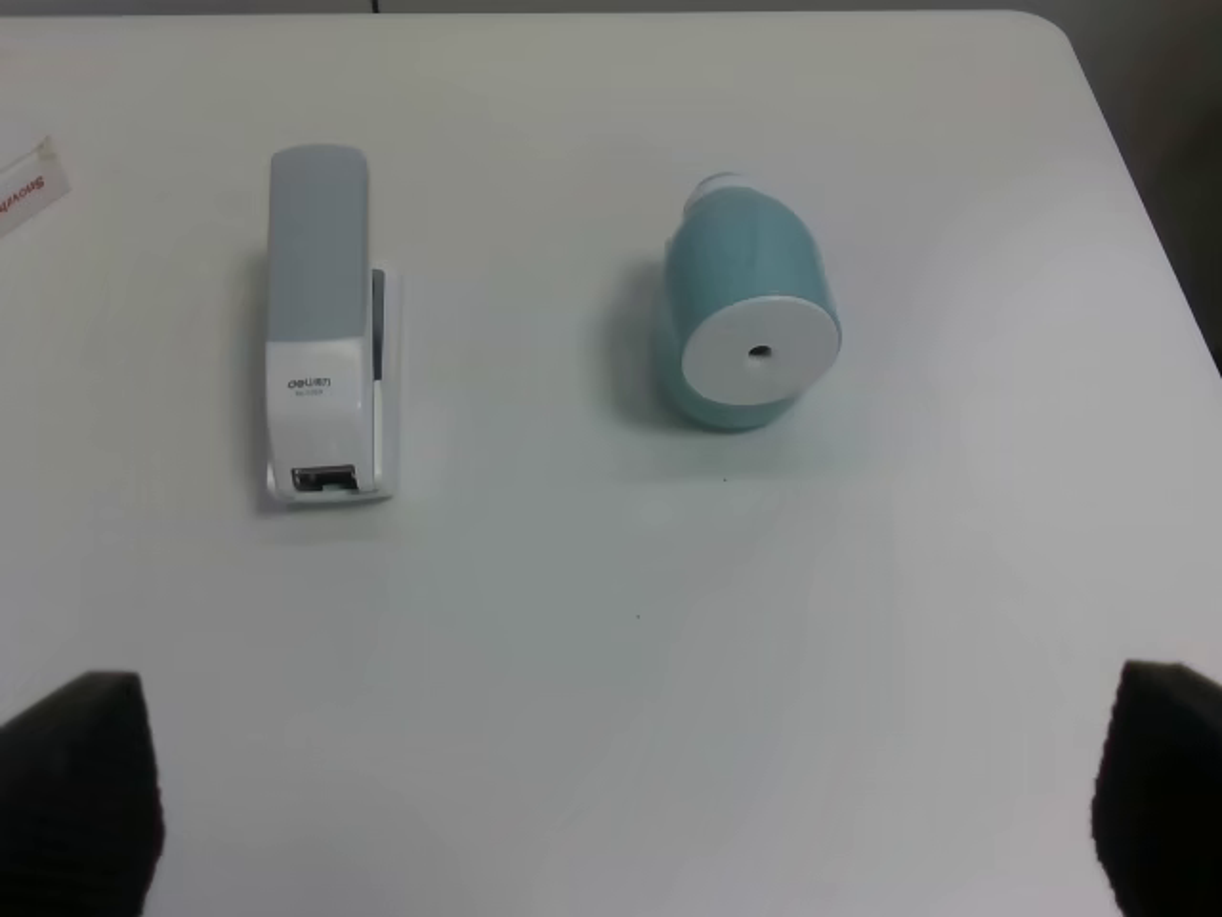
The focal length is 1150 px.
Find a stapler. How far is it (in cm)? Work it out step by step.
Pixel: (333, 306)
Endpoints: (333, 146), (333, 501)
Span in pixels = 501 - 146 = 355 px
Physical span ≈ 14.0 cm
Depth = focal length · physical span / span in pixels = 1150 · 14.0 / 355 = 45.4 cm
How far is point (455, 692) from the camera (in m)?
0.406
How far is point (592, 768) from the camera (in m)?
0.390
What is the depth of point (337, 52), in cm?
62.6
